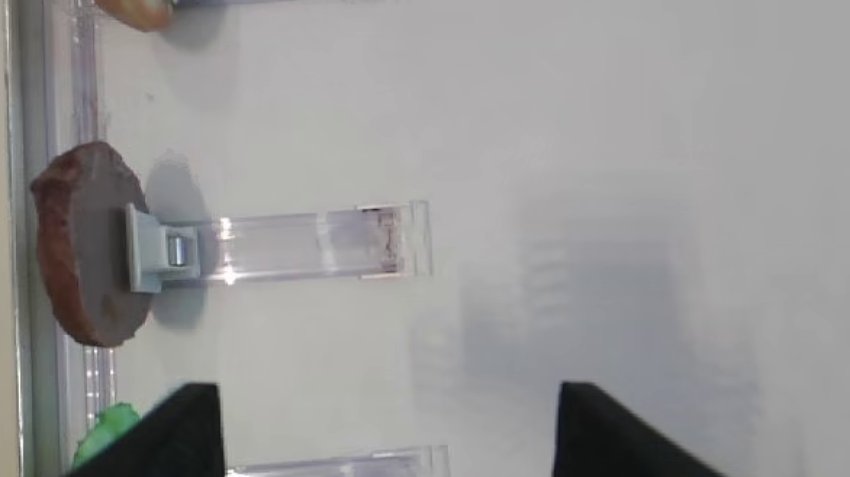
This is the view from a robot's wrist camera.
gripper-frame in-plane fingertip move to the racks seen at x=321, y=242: Left: 1.3 inches and down: 1.8 inches
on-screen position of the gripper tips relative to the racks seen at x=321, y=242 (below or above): Below
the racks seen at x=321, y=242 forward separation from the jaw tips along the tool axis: 9.4 inches
